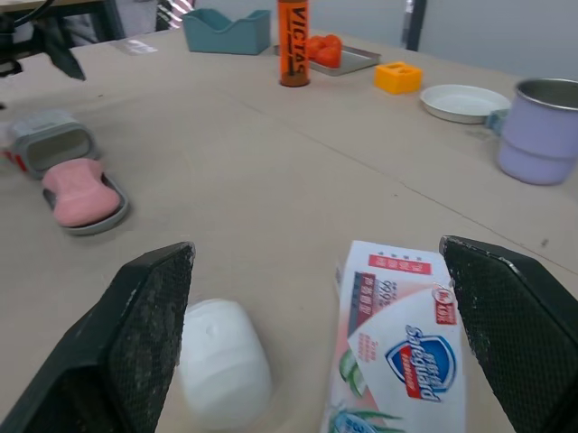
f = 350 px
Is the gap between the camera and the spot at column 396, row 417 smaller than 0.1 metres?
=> no
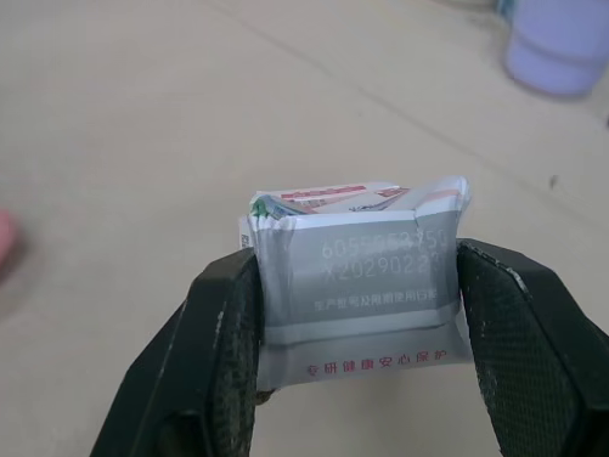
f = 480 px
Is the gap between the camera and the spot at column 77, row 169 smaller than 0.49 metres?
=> yes
